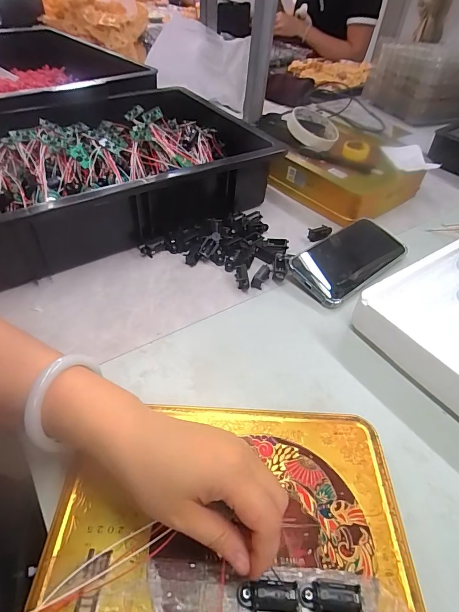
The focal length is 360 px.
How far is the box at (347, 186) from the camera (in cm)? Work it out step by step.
Edge pixels: (268, 182), (426, 172)
Real size ≈ 25.0 cm
Size in the image = √((426 - 268)² + (182 - 172)²) = 158 px
Depth = focal length · real size / size in the image = 360 · 25.0 / 158 = 57.0 cm
